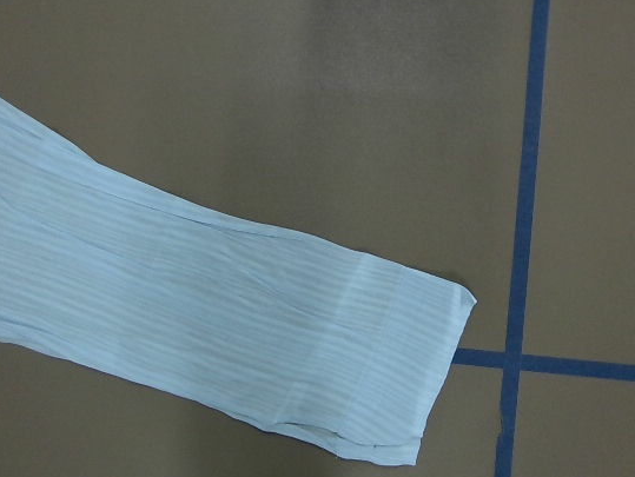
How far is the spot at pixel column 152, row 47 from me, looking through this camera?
358 mm

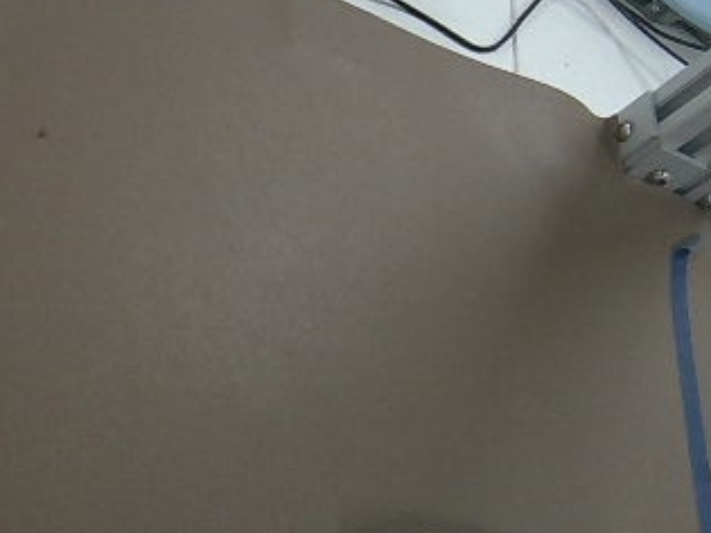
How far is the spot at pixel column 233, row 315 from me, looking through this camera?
334 mm

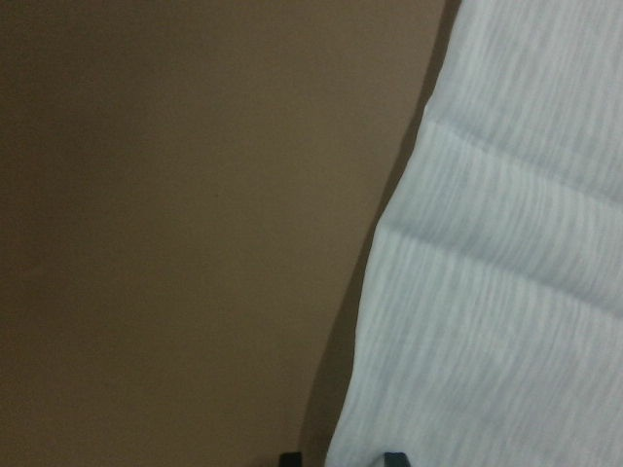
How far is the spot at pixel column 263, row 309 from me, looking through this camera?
161 mm

